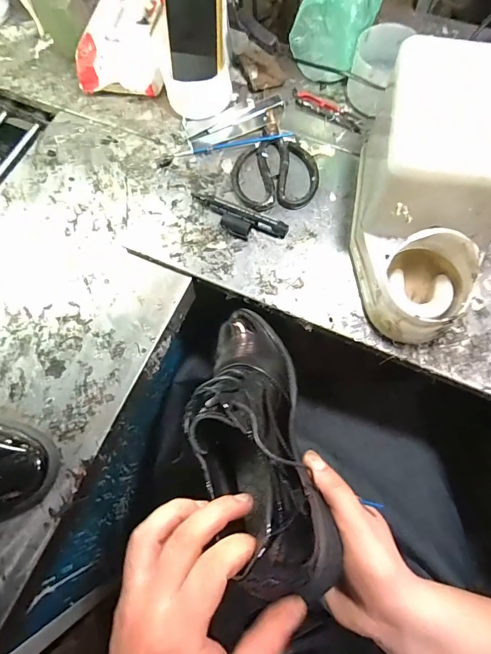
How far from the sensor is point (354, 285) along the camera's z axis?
1.424 ft

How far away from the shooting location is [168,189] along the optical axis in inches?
19.19

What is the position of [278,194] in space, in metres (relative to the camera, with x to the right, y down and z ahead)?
(0.041, -0.166, 0.464)

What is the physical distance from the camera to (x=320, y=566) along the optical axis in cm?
26.4

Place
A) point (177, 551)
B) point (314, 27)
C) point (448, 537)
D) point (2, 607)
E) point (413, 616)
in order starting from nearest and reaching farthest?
point (177, 551)
point (413, 616)
point (2, 607)
point (314, 27)
point (448, 537)

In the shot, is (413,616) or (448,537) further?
(448,537)

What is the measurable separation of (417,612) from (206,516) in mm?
163

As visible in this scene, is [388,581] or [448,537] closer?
[388,581]

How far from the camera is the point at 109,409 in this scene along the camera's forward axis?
42.0 centimetres

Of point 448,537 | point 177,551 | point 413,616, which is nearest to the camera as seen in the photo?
point 177,551

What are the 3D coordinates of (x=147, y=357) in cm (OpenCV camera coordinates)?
(-10.8, 3.3, 43.5)

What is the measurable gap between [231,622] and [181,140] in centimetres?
51.9

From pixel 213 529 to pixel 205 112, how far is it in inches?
19.89

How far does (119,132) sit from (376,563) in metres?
0.57

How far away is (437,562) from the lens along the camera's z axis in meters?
0.47

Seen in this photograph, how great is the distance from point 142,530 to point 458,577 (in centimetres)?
43.2

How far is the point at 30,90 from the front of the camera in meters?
0.57

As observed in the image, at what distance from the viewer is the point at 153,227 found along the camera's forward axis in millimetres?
471

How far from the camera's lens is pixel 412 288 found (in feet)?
1.32

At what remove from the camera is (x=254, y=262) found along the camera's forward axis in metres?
0.45

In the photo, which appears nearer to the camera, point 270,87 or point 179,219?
point 179,219

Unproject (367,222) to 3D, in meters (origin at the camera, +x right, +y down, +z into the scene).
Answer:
(0.130, -0.112, 0.394)

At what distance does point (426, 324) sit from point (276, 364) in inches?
5.88
